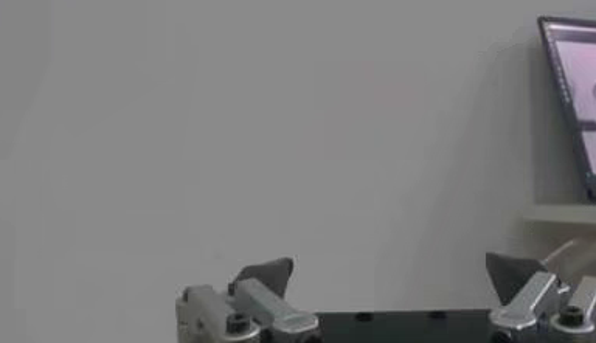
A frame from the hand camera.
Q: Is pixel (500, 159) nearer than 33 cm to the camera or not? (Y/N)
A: N
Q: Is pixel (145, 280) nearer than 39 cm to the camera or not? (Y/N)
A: N
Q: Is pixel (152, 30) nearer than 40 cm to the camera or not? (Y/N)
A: N
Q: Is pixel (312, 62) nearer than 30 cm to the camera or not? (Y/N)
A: N
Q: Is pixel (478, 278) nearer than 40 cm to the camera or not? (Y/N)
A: N
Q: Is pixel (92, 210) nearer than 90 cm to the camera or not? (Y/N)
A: Y
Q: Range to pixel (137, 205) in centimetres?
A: Pixel (137, 205) sits about 56.6 cm away.
